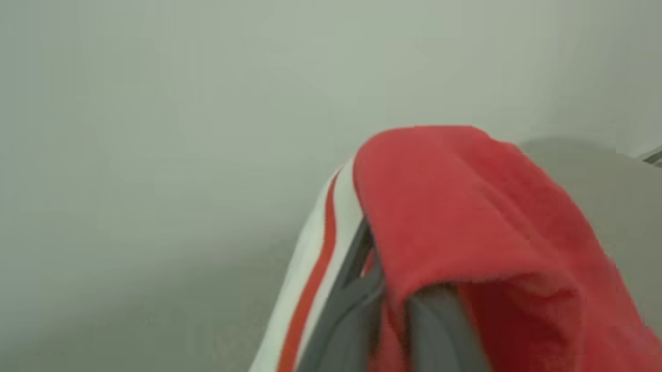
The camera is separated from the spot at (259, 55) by 18.8 in.
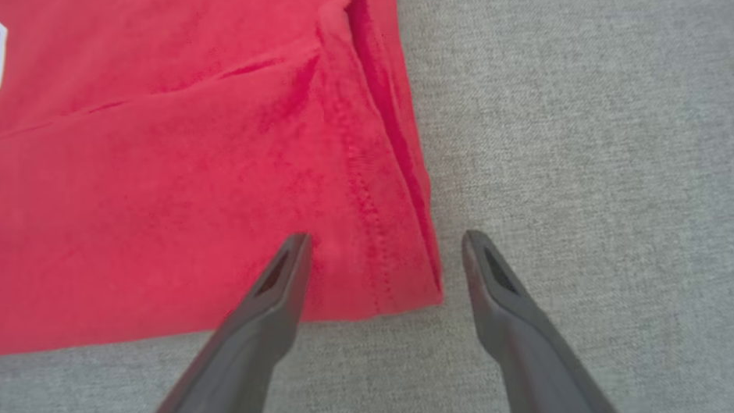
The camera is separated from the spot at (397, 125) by 4.6 in.
